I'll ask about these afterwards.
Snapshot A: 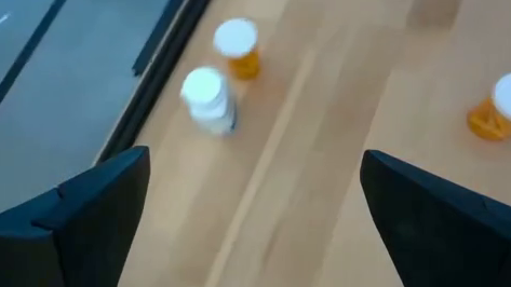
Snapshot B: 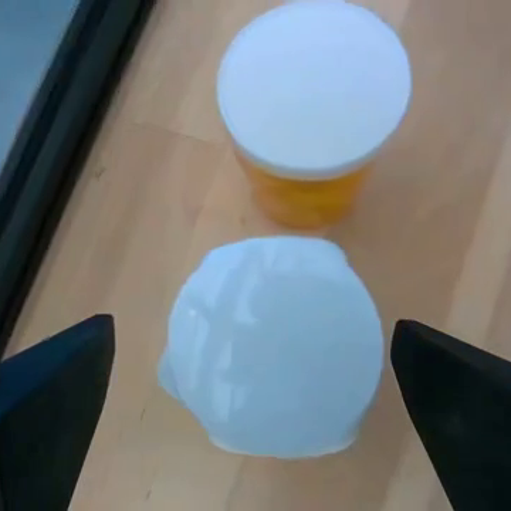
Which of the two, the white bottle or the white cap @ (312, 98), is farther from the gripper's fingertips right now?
white cap
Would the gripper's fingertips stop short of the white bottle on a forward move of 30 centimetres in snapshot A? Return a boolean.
false
